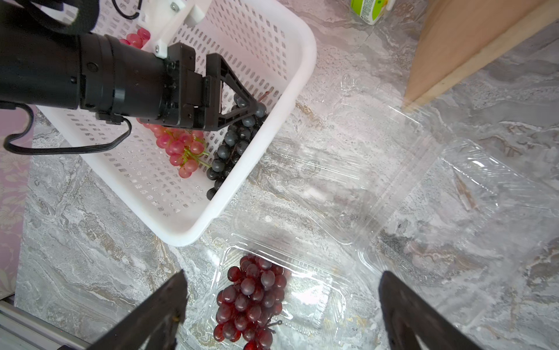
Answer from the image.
Before approaching the white basket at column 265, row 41, how far must I move horizontally and vertically to be lined up? Use metres. Answer in a sentence.

To aim the arm at the white basket, jog it 0.021 m to the left and 0.114 m up.

Tell me how much farther the gripper must advance to line up with the white basket. Use metres. Answer in a sentence.

Counting only the direction the gripper points, the white basket is ahead of the jaw tips by 0.226 m.

